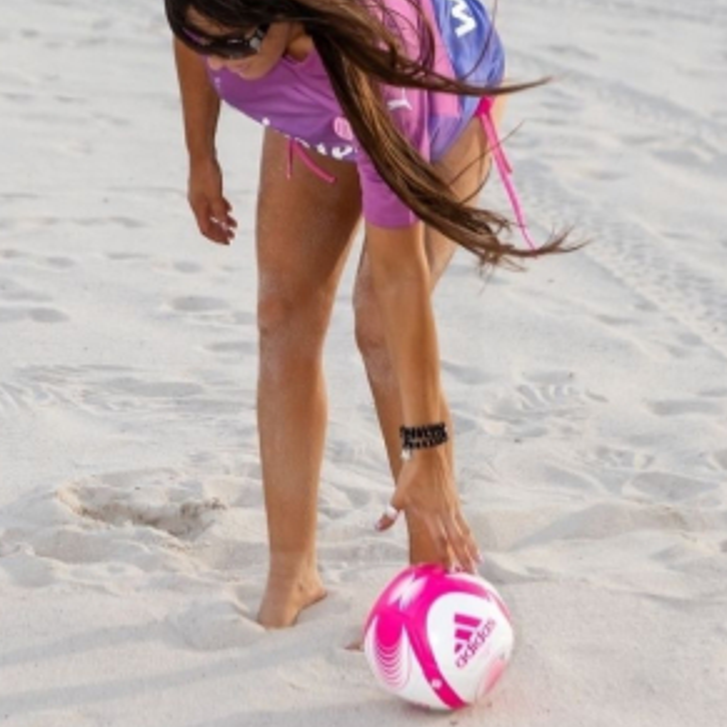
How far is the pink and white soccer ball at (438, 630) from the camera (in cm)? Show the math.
Opposite edges: (363, 638), (514, 638)
Physical size: about 21.9 cm
Size in pixels = 514 - 363 = 151 px
Focal length: about 2090 px
Depth = focal length * physical size / size in pixels = 2090 * 21.9 / 151 = 303.1 cm
